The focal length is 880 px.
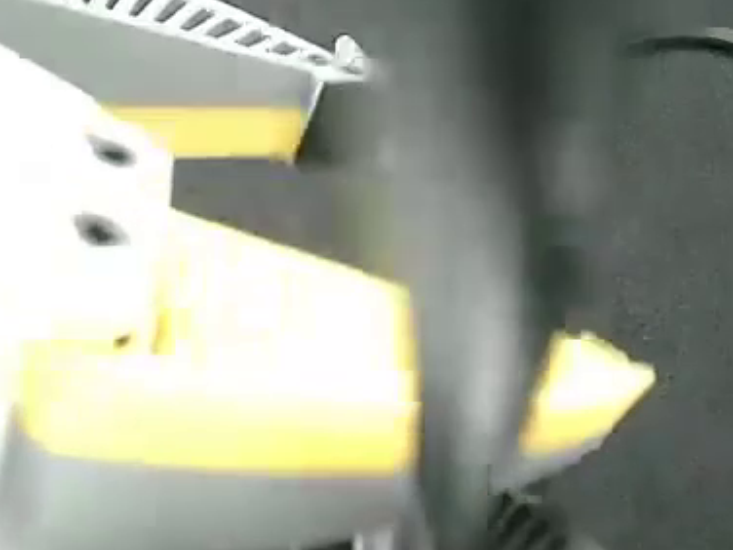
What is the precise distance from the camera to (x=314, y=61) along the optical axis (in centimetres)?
13.2

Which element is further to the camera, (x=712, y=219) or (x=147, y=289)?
(x=712, y=219)

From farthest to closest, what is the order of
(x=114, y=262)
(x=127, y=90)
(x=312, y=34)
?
(x=312, y=34) → (x=127, y=90) → (x=114, y=262)

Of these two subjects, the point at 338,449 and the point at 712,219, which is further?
the point at 712,219

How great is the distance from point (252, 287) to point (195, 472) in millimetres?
18

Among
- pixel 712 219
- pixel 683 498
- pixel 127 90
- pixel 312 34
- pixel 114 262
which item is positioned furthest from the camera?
pixel 312 34

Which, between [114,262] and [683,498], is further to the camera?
[683,498]

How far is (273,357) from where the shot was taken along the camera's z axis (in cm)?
7.9

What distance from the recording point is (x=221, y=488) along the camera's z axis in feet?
0.261

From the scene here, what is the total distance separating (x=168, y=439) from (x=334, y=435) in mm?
14

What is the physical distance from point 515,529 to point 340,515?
26mm

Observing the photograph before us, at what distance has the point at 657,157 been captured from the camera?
277 mm

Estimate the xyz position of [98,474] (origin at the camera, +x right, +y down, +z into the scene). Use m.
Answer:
(-0.022, 0.017, 0.076)

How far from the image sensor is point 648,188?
27.2cm

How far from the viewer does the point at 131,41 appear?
0.116m

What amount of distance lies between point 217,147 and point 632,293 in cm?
16.0

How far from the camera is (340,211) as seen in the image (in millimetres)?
276

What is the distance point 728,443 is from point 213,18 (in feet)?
0.583

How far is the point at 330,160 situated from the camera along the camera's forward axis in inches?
5.54

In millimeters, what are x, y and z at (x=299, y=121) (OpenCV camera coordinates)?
(-10, -23, 135)

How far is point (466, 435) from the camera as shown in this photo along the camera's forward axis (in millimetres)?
82

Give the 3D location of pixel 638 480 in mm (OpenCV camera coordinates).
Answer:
(72, 55, 229)
